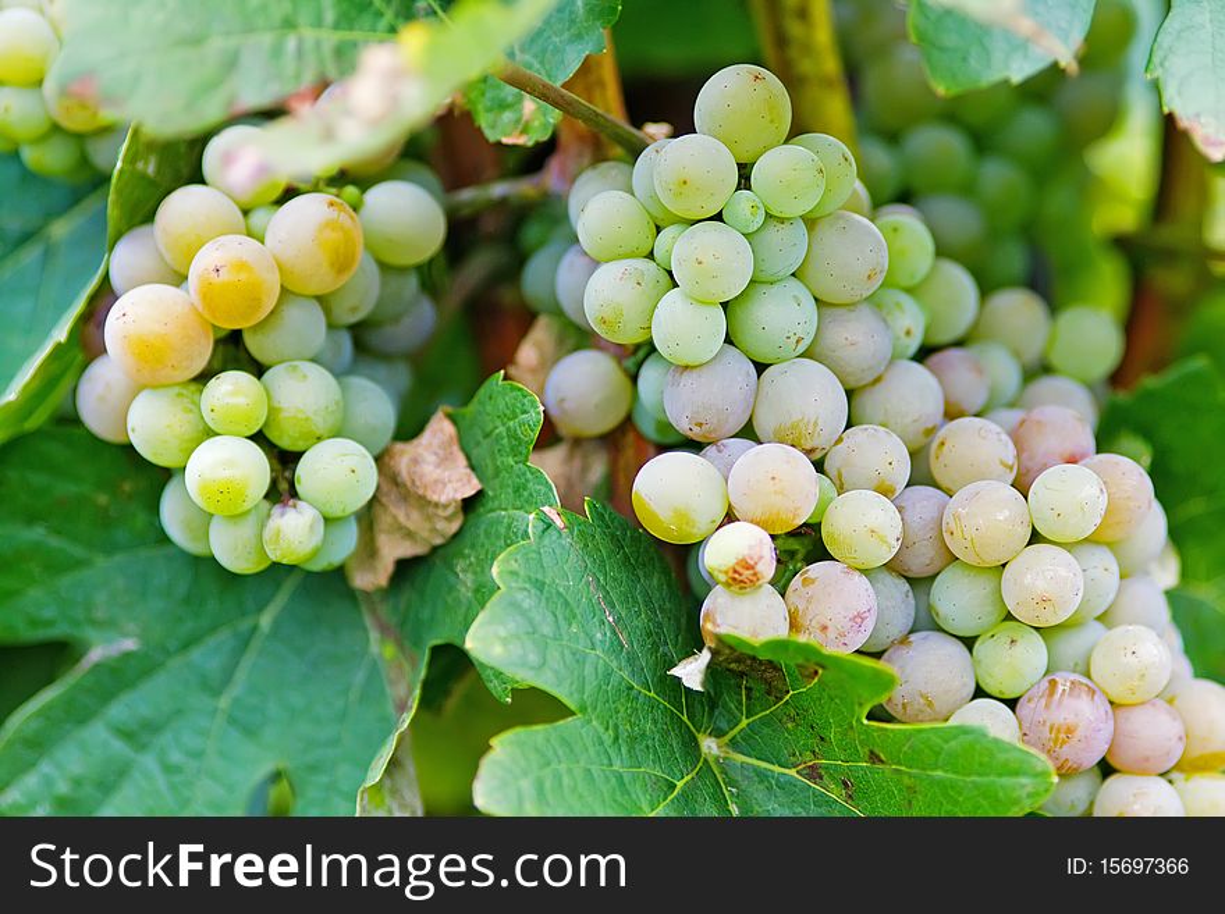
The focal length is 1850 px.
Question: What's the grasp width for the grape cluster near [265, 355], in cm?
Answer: Roughly 5.3 centimeters.

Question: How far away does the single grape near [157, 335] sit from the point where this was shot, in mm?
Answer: Roughly 253 millimeters.

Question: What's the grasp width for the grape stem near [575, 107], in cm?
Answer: 0.3 centimeters wide.

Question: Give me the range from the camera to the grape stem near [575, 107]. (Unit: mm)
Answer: 254 millimeters, roughly.

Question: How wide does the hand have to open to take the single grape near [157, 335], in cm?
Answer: It's about 1.4 centimeters across.

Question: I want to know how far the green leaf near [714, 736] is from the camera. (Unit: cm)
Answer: Roughly 25.9 centimeters from the viewpoint.

